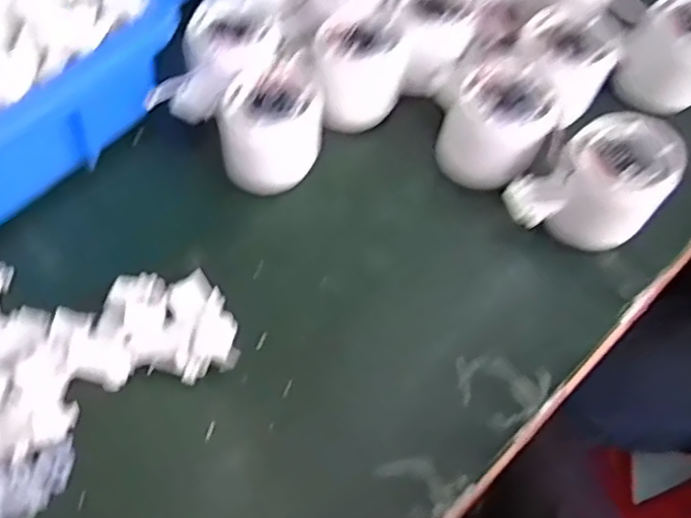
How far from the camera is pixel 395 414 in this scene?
1.231ft

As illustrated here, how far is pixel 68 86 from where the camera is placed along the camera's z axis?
38.5 centimetres

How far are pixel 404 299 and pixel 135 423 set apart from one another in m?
0.17

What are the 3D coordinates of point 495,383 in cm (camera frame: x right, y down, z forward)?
(8.0, 7.1, 39.1)

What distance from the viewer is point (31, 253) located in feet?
1.33

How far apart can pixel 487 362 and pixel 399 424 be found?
0.204 ft

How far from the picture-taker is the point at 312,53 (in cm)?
45.6

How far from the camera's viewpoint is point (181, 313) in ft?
1.23

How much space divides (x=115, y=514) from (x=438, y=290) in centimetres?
22.6

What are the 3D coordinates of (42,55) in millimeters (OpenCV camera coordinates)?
(-168, -113, 365)

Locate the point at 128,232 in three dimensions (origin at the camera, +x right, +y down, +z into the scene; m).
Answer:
(-0.142, -0.018, 0.428)

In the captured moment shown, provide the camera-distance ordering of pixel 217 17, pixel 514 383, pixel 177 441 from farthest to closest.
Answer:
pixel 217 17, pixel 514 383, pixel 177 441

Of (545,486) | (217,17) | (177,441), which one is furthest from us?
(545,486)

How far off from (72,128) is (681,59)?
381 mm

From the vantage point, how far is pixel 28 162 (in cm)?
38.9

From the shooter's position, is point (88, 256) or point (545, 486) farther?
point (545, 486)

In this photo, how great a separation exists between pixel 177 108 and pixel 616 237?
280 mm

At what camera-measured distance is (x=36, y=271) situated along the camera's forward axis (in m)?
0.40

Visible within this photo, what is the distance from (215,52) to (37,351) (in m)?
0.22

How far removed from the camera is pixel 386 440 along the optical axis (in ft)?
1.21

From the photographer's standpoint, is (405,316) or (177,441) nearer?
(177,441)

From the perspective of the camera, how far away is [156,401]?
355 mm

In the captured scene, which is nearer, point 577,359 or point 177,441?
point 177,441
